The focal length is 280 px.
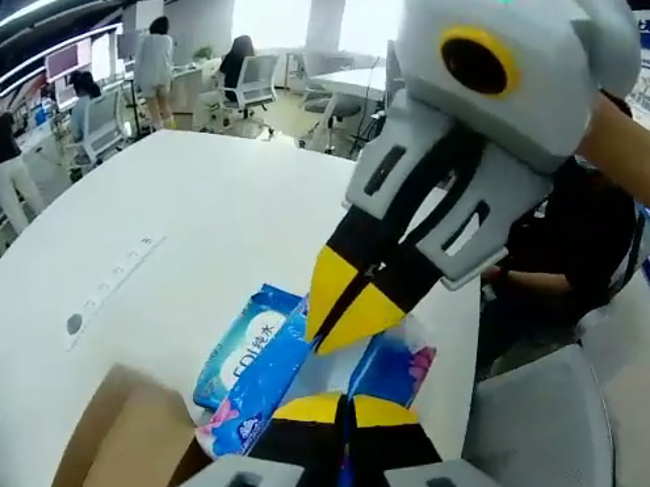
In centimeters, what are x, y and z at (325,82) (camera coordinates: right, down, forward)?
(-2.3, -119.8, 180.1)

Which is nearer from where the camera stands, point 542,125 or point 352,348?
point 542,125

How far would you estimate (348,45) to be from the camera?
3315 mm

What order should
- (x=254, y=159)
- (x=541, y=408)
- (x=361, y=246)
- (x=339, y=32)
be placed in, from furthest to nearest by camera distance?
1. (x=339, y=32)
2. (x=254, y=159)
3. (x=541, y=408)
4. (x=361, y=246)

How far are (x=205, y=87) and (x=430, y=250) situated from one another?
3.531 m

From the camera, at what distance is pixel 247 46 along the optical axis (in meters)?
2.160

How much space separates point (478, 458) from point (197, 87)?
3708mm

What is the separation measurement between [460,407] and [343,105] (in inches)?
91.31

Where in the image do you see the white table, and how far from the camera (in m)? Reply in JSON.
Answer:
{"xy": [204, 206], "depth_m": 0.536}

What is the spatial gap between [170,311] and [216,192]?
0.307 m

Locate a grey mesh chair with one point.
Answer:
(532,443)

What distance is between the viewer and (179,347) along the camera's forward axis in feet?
1.028

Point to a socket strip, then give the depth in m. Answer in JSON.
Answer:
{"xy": [112, 285], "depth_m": 0.371}

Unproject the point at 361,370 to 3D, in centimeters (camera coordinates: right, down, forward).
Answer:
(1.7, 5.9, 11.9)

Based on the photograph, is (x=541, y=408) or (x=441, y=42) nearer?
(x=441, y=42)

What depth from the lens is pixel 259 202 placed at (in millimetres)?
554

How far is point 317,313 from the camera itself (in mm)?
126

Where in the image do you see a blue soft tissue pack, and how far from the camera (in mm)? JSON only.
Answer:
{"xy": [259, 364], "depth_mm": 129}

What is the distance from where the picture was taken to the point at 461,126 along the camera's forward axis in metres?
0.100

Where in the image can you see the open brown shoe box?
(112, 456)

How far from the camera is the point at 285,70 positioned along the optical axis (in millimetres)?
3714

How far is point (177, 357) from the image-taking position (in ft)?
0.991
